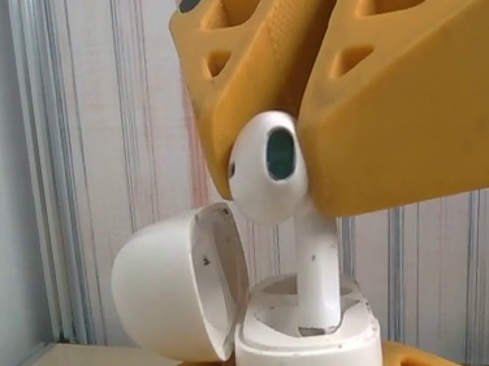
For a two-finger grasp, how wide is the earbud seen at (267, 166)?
1.1 centimeters.

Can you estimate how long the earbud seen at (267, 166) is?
1.5 centimeters.

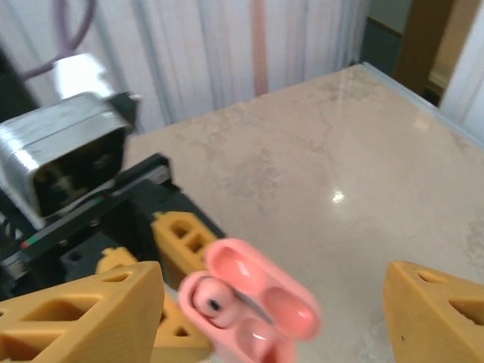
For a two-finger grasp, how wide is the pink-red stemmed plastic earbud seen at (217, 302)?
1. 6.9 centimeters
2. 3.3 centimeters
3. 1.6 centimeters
3

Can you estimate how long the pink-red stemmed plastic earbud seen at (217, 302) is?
2.2 centimeters.

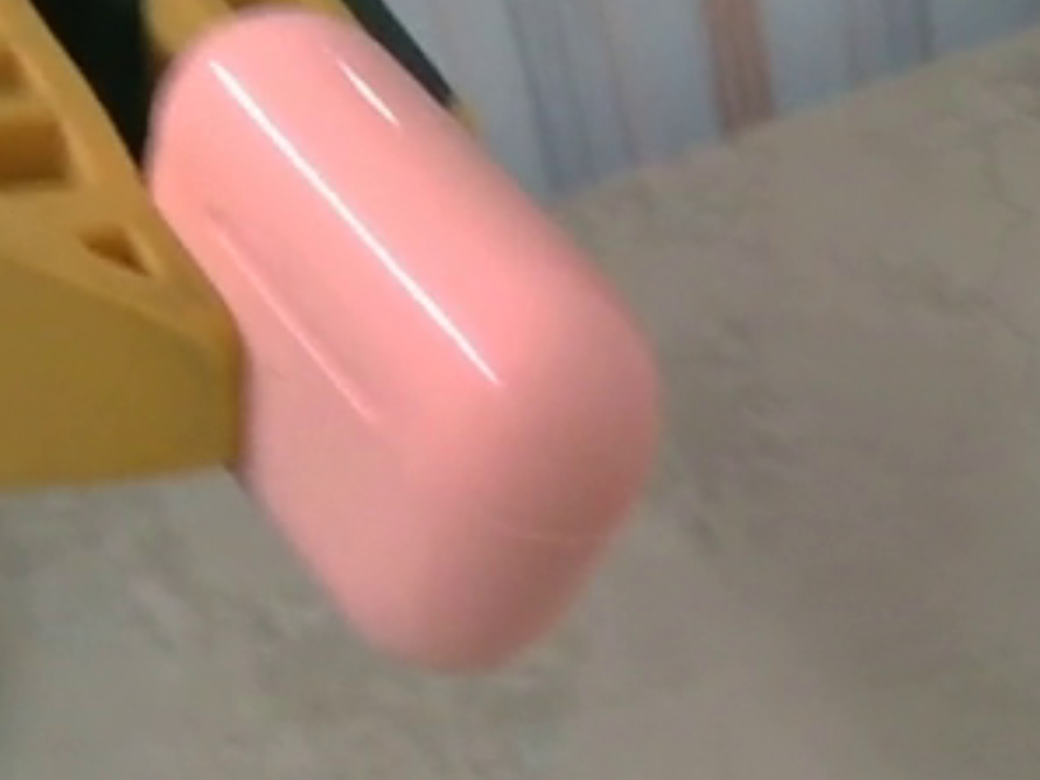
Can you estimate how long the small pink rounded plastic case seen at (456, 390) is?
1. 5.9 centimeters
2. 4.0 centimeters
1

